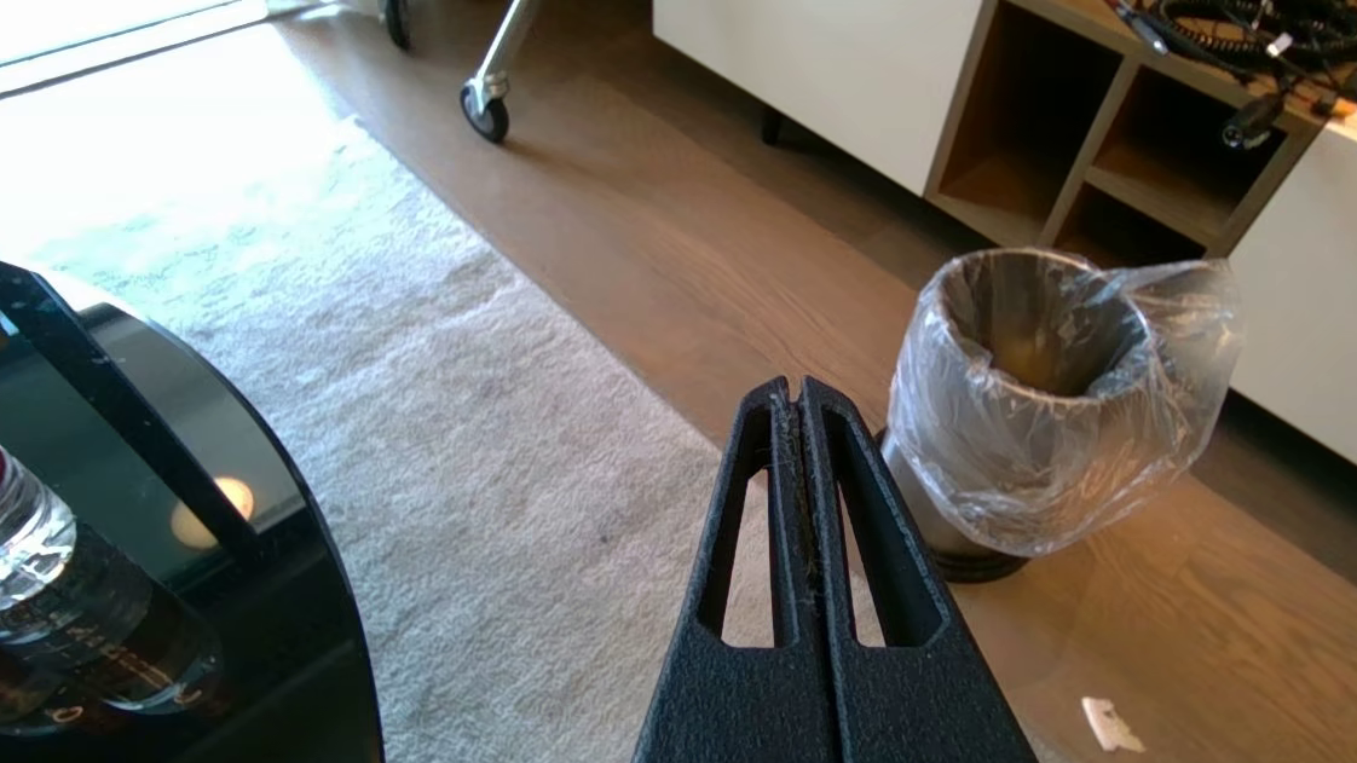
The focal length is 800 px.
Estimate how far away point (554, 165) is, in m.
1.32
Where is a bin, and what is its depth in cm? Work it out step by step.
Position in the image: (1057, 399)
Edge pixels: (886, 407), (1213, 430)
Size in pixels = sqrt((1213 - 886)^2 + (430 - 407)^2) = 328 px
Actual size ≈ 27.7 cm
Distance from the camera = focal length * actual size / size in pixels = 800 * 27.7 / 328 = 67.6 cm
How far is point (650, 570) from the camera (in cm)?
87.6
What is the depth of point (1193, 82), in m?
0.78
